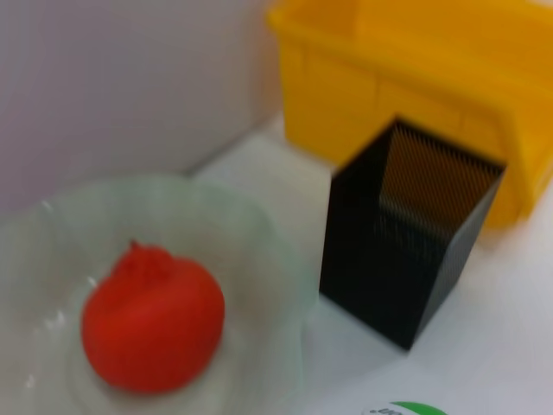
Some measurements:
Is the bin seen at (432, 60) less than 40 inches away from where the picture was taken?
Yes.
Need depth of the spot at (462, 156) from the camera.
12.8 inches.
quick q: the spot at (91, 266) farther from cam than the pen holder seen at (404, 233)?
Yes.
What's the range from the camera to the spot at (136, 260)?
13.5 inches.
